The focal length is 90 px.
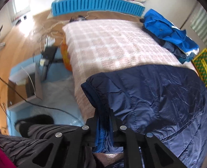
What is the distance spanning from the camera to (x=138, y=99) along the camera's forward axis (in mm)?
127

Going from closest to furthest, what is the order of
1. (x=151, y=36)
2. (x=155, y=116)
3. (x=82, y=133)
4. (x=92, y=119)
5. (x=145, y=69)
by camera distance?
(x=82, y=133)
(x=92, y=119)
(x=155, y=116)
(x=145, y=69)
(x=151, y=36)

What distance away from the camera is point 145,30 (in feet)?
1.07

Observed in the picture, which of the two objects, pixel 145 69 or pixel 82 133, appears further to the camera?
pixel 145 69

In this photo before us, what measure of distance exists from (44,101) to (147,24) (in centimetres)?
72.7

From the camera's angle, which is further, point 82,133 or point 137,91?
point 137,91

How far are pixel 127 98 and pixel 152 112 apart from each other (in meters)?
0.05

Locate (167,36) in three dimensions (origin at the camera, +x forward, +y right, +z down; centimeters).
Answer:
(23.9, 26.2, -19.5)

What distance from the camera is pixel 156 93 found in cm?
14.2

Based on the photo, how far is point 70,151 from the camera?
42 mm

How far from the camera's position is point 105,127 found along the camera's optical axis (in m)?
0.09

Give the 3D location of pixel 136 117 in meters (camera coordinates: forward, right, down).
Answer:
(0.109, 0.047, 0.047)

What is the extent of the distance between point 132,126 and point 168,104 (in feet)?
0.31

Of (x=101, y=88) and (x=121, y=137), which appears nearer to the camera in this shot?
(x=121, y=137)

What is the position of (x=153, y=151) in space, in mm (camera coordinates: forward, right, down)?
(39, 36, 48)

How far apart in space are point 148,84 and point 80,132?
14.3cm

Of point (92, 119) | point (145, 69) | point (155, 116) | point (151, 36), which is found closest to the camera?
point (92, 119)

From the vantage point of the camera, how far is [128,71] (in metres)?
0.15

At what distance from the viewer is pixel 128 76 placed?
0.15 m

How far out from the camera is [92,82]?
0.13 meters

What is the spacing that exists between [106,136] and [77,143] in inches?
1.92

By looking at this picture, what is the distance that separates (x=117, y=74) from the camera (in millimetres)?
144

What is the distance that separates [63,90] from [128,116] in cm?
48.2
